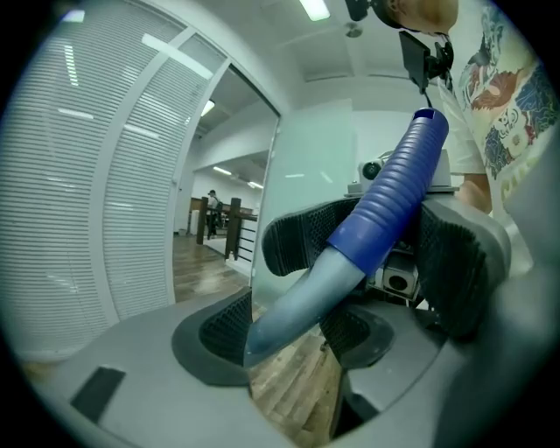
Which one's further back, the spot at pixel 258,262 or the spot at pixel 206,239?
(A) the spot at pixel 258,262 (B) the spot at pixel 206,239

B

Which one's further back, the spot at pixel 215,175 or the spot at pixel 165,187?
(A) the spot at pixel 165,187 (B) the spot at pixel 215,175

B

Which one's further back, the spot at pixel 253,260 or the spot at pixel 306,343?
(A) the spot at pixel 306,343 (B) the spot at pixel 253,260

B

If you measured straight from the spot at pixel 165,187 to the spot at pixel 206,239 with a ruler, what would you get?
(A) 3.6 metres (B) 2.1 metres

A

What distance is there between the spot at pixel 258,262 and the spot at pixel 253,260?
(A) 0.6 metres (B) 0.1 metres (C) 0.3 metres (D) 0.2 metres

B

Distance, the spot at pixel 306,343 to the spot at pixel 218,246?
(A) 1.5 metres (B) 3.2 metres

B

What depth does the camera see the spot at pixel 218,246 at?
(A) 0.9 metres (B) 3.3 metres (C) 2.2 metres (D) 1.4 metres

B

